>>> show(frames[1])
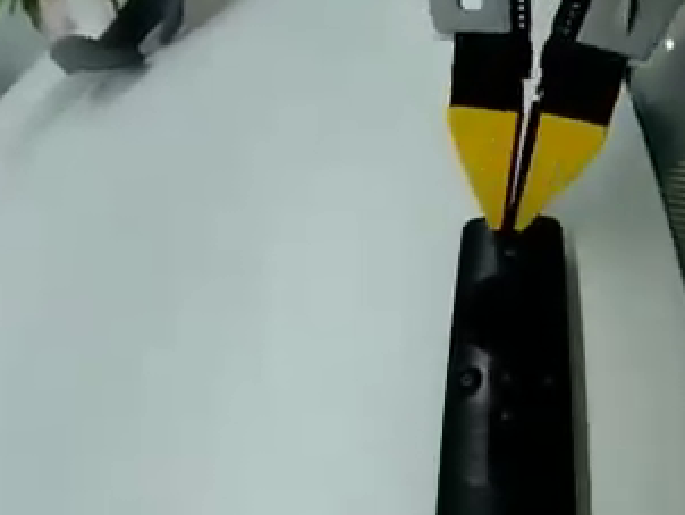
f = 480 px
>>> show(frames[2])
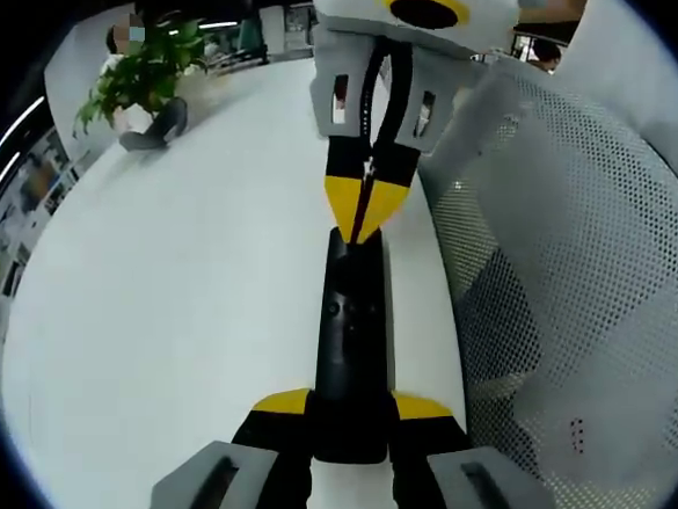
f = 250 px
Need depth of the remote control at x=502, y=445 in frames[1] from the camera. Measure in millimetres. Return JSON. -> {"value_mm": 104}
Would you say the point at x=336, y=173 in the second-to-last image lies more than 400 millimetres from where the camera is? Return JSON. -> {"value": false}
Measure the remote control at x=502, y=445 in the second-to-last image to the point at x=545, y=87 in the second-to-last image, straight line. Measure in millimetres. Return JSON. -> {"value_mm": 93}
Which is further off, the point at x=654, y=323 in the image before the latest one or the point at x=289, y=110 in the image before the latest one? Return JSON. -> {"value": "point at x=289, y=110 in the image before the latest one"}
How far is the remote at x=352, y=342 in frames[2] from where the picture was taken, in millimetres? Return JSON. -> {"value_mm": 111}
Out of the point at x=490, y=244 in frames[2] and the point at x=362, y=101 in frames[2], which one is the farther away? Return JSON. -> {"value": "point at x=490, y=244 in frames[2]"}
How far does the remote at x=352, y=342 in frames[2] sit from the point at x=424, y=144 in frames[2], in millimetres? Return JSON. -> {"value_mm": 103}
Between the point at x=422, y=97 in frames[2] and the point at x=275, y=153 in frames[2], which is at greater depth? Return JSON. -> {"value": "point at x=275, y=153 in frames[2]"}
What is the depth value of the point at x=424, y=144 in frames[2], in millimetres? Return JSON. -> {"value_mm": 108}
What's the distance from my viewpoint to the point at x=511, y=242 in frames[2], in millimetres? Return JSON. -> {"value_mm": 139}
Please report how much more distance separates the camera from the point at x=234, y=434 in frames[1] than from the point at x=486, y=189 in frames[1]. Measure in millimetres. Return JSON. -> {"value_mm": 27}
